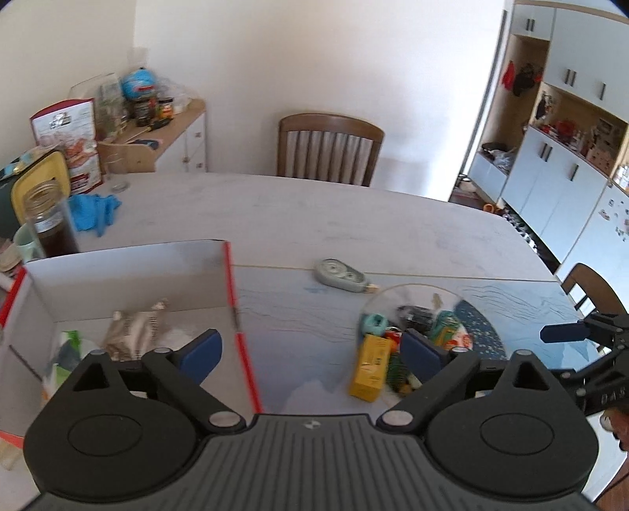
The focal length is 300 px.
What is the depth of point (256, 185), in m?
0.62
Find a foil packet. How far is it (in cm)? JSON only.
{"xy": [135, 335], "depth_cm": 26.1}
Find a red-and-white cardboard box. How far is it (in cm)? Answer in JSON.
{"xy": [129, 271], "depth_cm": 28.9}
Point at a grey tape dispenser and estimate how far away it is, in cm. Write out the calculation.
Position in the image: (340, 275)
Edge pixels: (314, 267), (370, 283)
Span in pixels = √((370 - 314)² + (283 - 267)²) = 58 px
Physical span ≈ 8.4 cm
Depth = focal length × physical span / span in pixels = 300 × 8.4 / 58 = 43.4 cm
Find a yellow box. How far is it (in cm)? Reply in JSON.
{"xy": [369, 369], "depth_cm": 29.6}
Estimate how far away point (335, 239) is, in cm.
51.2
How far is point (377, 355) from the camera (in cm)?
31.1
